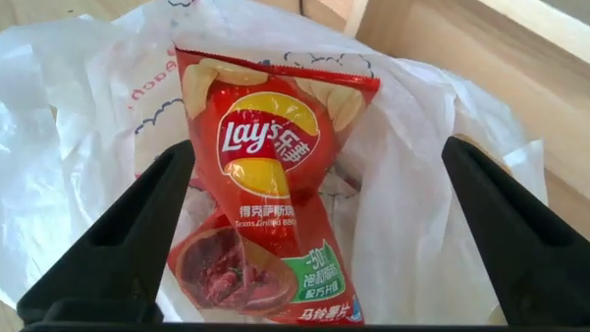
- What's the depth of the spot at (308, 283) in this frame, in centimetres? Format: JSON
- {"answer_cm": 18.2}
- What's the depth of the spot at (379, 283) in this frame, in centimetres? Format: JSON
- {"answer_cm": 24.6}
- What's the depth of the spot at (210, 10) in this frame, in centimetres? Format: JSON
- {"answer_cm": 23.3}
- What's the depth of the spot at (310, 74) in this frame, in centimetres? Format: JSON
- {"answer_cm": 23.7}
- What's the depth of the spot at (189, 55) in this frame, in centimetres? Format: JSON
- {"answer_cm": 20.5}
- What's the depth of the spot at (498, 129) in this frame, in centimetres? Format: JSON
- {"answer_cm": 22.1}
